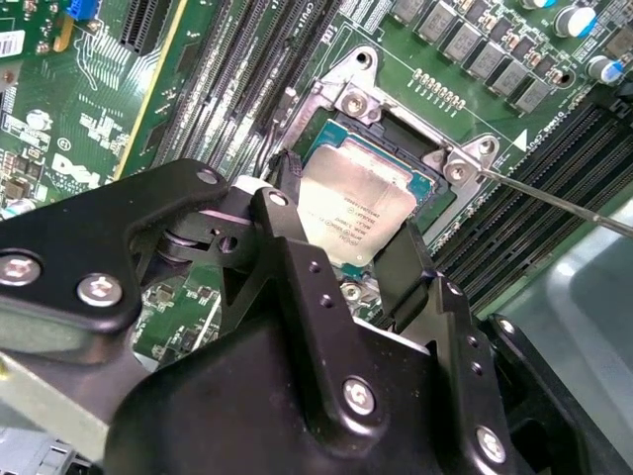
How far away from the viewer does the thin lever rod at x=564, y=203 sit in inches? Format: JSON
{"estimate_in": 4.3}
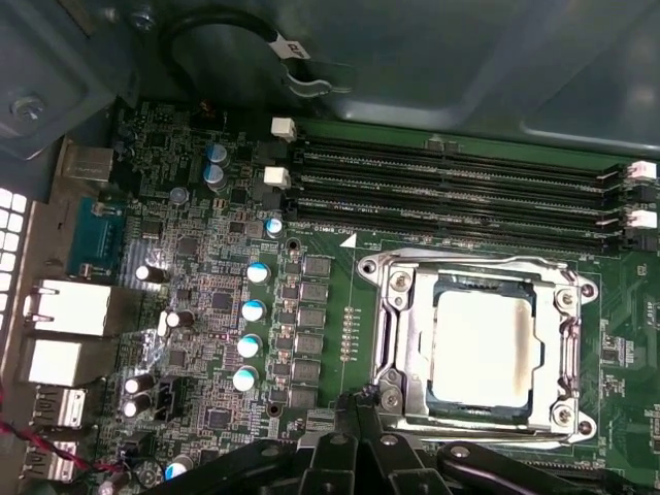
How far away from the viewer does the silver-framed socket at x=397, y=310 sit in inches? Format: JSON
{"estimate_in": 6.5}
